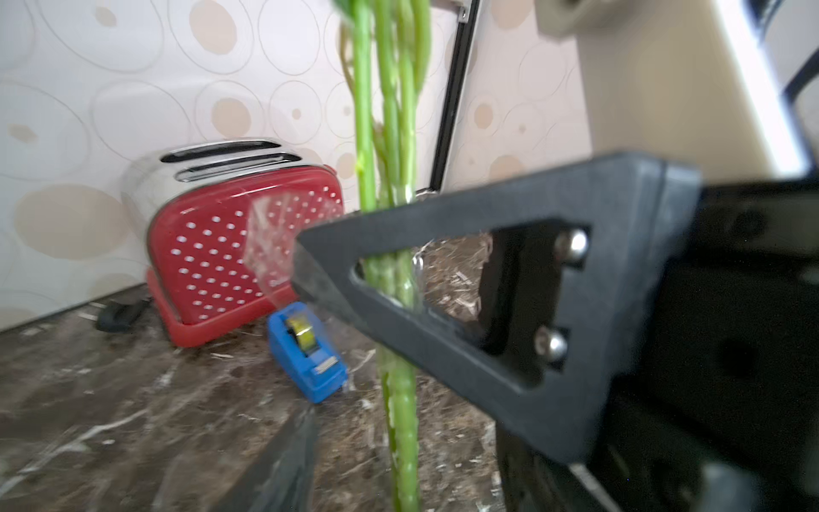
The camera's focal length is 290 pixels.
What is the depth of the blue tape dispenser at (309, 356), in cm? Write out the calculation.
Actual size ≈ 12.1 cm
Opposite edges: (277, 312), (335, 390)
Apparent size = √((335 - 277)² + (390 - 312)²) = 97 px
Distance from the camera = focal length × actual size / apparent size = 290 × 12.1 / 97 = 36.2 cm
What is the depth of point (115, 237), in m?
0.432
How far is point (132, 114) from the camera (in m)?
0.387
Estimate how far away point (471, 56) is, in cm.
72.4
